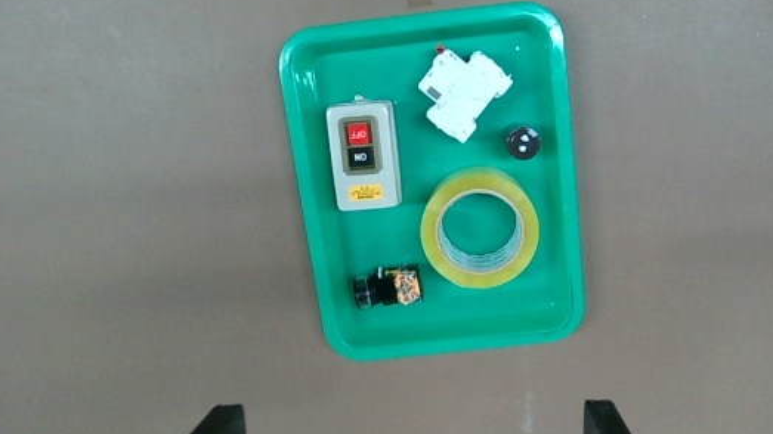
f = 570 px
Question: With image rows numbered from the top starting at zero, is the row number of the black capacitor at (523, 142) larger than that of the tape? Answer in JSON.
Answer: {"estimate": "no"}

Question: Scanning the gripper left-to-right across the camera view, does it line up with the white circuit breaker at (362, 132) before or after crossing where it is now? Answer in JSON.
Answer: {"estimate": "before"}

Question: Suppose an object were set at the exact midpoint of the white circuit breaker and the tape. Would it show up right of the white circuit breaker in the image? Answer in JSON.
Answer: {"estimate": "yes"}

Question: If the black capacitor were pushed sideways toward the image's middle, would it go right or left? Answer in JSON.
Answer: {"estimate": "left"}

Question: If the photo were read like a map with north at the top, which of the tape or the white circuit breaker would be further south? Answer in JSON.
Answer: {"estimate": "the tape"}

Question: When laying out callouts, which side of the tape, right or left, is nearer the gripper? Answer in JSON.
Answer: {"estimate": "left"}

